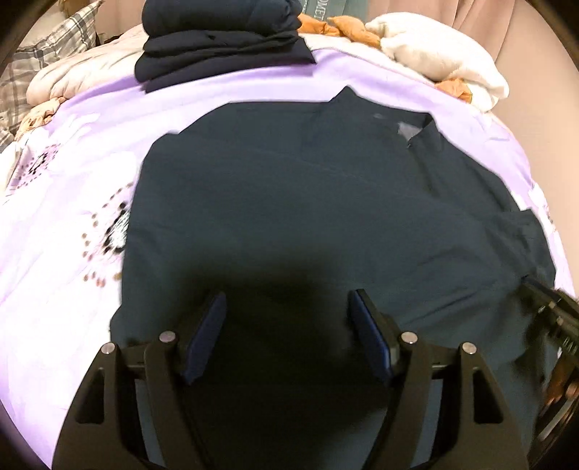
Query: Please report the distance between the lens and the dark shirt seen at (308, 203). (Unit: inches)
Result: approx. 5.6in
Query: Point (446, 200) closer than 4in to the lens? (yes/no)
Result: no
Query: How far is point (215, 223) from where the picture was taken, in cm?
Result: approx. 12.8cm
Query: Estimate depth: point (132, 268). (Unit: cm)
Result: approx. 11.4cm
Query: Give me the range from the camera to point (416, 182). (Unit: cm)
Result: approx. 17.7cm
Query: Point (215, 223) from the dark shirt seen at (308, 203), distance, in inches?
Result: approx. 2.4in
